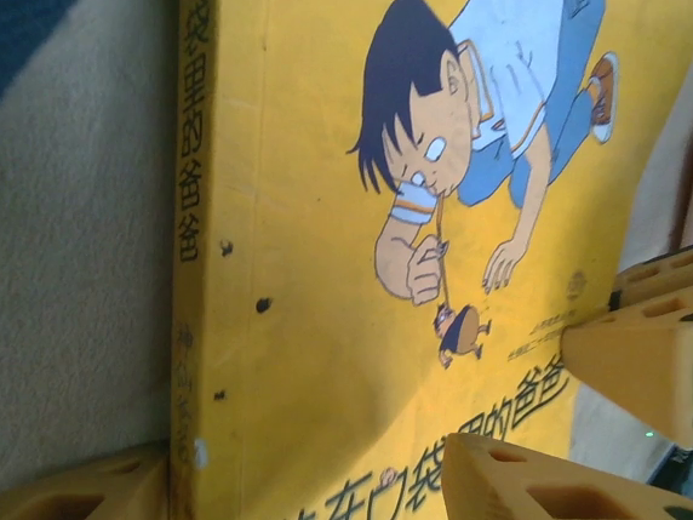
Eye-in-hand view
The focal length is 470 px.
- the cover located at (x=322, y=298) from gripper fingertips: 0.03 m
